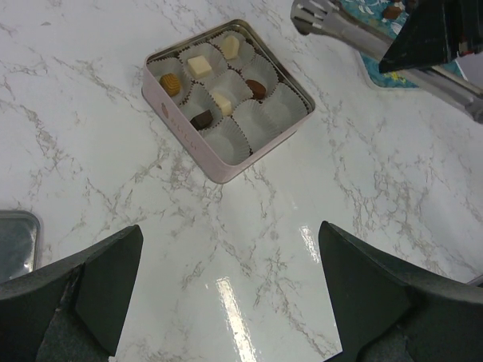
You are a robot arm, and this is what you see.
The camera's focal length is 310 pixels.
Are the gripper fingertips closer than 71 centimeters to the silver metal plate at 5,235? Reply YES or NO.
YES
